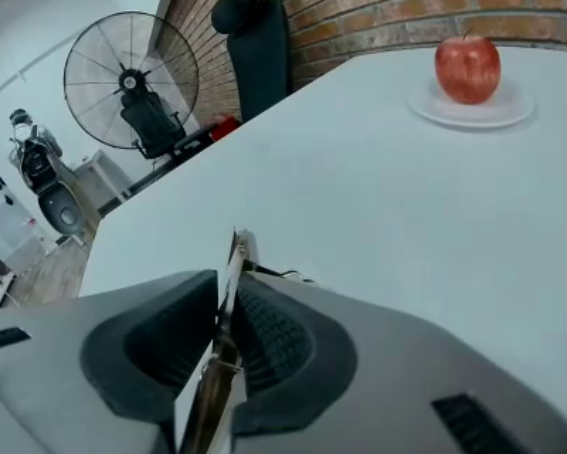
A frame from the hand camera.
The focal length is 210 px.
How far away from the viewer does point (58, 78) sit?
Approximately 119.4 centimeters
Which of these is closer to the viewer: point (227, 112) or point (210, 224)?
Point (210, 224)
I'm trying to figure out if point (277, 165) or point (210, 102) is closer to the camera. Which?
Point (277, 165)
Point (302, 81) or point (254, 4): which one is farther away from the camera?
Point (302, 81)
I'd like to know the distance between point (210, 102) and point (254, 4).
Approximately 136.8 centimeters
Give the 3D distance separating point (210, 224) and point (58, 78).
Approximately 310.3 centimeters
